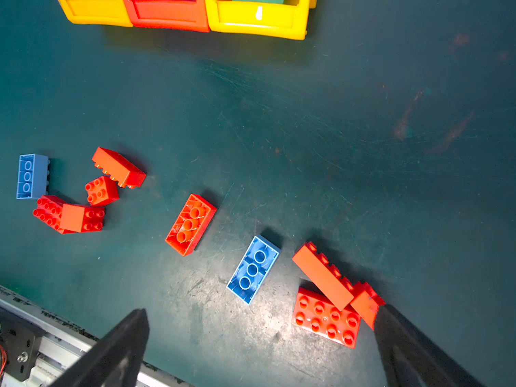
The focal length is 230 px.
Is the gripper located right or left of the red lego at pixel (198, 212) in the camera view?
Answer: right
if the gripper shifts left, is it moving away from the blue brick at pixel (261, 254)? Reply YES or NO.
Answer: YES
